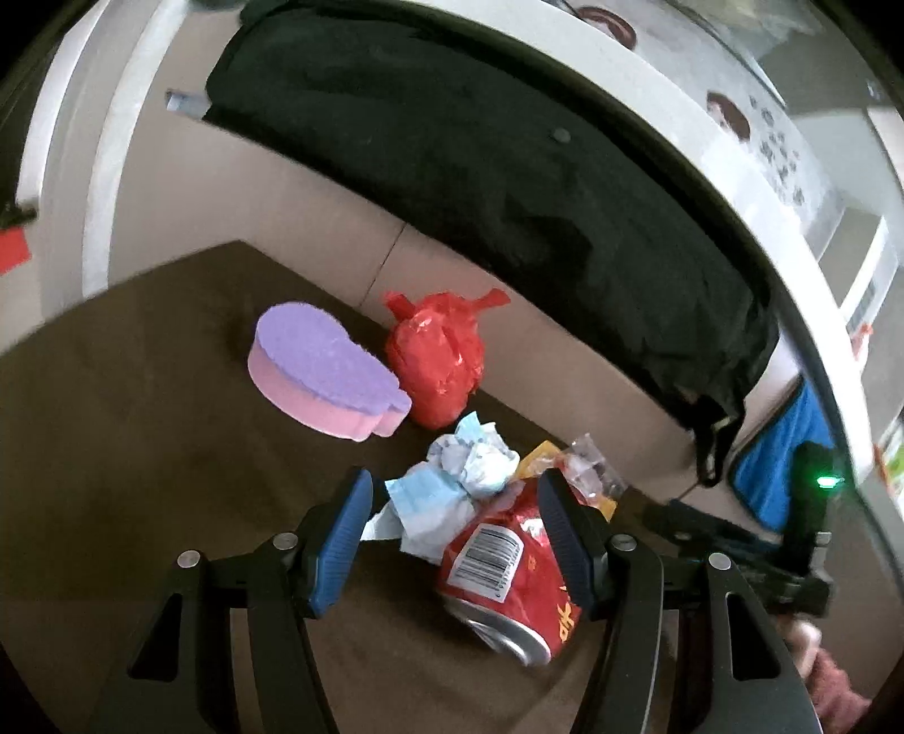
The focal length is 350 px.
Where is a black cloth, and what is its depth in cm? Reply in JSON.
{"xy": [481, 169], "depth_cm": 22.7}
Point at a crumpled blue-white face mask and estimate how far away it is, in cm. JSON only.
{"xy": [452, 485], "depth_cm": 18.5}
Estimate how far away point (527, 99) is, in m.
0.200
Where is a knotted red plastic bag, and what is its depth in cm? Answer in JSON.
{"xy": [438, 355], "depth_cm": 21.8}
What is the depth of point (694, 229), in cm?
22.5
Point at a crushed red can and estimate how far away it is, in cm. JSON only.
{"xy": [508, 588], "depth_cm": 12.1}
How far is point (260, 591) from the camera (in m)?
0.055
